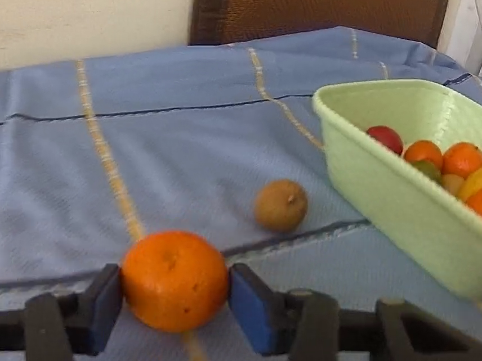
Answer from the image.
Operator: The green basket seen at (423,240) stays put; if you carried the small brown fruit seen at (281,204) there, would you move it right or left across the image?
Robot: right
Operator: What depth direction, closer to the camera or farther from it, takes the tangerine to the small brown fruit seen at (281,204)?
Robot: farther
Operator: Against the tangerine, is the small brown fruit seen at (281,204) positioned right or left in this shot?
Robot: right
